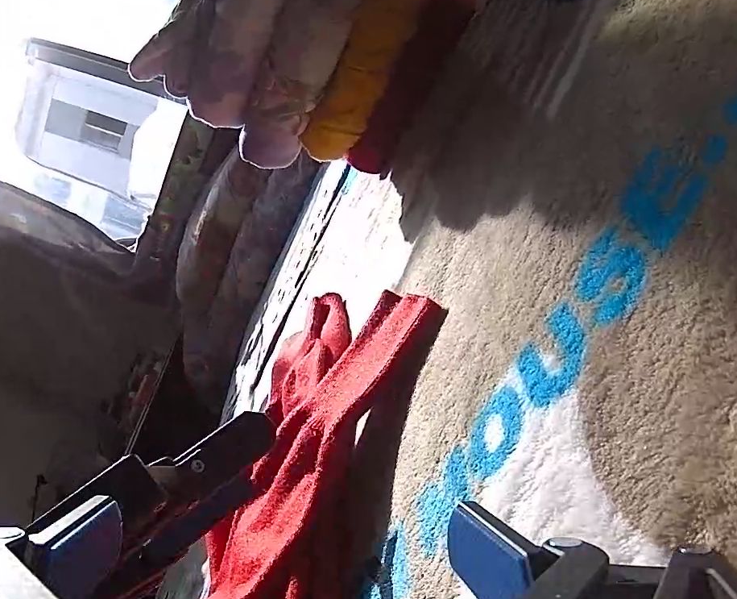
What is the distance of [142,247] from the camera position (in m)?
1.933

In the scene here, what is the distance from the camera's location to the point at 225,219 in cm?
158.3

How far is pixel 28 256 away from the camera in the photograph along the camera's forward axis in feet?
6.511

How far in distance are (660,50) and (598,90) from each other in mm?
37

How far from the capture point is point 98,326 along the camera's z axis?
2158 mm

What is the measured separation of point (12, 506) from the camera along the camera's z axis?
1911 mm

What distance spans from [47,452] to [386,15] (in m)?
2.334

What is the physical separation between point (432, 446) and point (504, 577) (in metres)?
0.130

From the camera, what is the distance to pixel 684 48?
0.510ft

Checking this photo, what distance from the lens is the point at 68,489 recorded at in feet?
6.442

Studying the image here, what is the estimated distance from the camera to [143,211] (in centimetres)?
198.2

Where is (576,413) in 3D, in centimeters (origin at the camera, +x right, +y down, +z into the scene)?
(5.7, 2.9, 15.3)

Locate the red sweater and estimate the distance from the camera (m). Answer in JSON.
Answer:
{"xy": [291, 513], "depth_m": 0.286}

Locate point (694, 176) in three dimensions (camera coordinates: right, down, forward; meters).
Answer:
(0.085, -0.033, 0.138)

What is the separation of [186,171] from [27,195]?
0.630 metres

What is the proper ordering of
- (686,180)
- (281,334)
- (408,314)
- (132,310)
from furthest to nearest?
(132,310), (281,334), (408,314), (686,180)

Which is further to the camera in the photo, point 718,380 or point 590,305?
point 590,305

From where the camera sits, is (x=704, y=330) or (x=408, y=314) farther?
(x=408, y=314)
